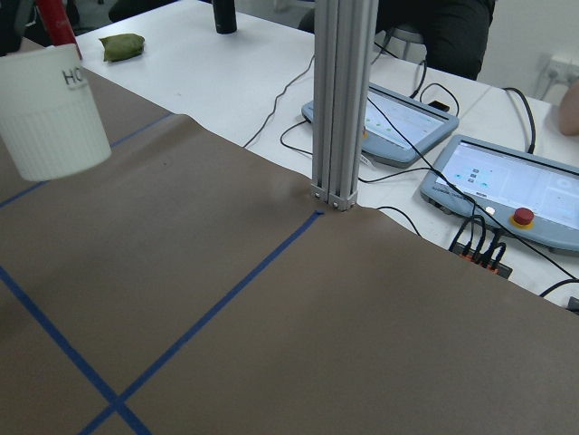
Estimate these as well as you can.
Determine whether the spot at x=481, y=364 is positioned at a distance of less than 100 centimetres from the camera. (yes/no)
Yes
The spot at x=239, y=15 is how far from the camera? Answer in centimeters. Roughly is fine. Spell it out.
One hundred forty-nine centimetres
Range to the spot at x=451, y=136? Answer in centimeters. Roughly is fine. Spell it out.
Ninety-two centimetres
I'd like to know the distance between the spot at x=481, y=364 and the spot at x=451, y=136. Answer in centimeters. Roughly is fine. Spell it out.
Fifty-nine centimetres
